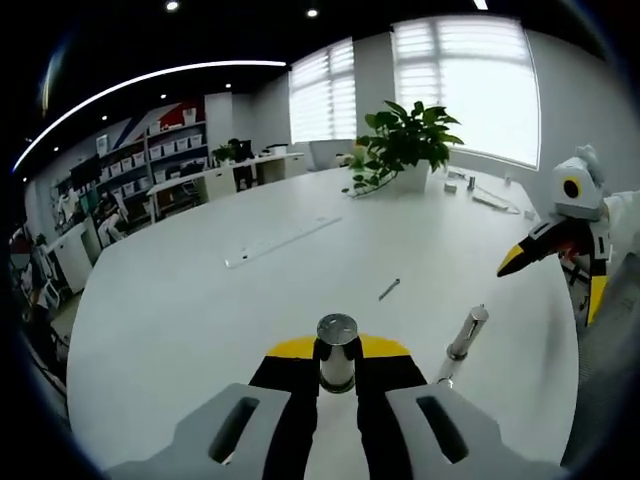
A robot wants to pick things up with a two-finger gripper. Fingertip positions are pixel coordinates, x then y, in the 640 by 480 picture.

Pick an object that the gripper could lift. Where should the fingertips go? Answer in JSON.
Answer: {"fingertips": [[451, 324], [484, 343]]}

